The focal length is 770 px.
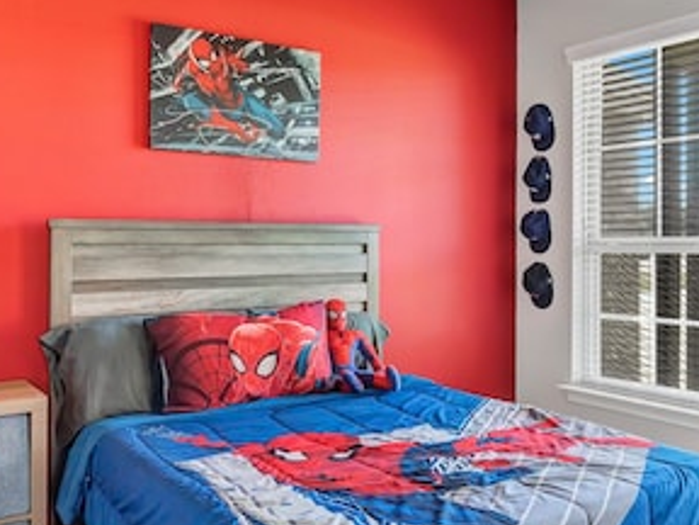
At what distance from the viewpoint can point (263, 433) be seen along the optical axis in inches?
102

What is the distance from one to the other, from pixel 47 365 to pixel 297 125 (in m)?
1.46

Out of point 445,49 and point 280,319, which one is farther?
point 445,49

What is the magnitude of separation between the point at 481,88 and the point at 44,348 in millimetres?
2581

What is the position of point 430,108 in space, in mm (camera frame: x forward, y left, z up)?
(4052, -444, 829)

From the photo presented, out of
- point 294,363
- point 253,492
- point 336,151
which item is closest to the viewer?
point 253,492

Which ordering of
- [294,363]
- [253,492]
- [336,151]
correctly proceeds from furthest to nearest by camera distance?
[336,151] → [294,363] → [253,492]

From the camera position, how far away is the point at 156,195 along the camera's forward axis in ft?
10.9

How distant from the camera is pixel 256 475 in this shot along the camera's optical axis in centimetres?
214

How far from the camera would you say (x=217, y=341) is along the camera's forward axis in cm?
298

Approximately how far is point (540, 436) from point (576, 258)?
1.81m

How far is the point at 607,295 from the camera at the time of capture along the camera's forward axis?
12.9 feet

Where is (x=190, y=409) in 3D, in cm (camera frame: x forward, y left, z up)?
(290, 56, -53)

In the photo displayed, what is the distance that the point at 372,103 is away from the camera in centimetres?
387

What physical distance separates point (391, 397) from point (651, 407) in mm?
1340

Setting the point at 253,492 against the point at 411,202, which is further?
the point at 411,202

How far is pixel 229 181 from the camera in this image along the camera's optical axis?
11.4ft

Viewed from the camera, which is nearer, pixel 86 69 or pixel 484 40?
pixel 86 69

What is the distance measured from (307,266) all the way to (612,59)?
188cm

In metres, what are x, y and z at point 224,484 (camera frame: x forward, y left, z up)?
(2.06, 0.31, -0.57)

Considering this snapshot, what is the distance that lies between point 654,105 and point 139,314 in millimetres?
2556

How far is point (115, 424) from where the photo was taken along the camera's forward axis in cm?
275

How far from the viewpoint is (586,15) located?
3845mm
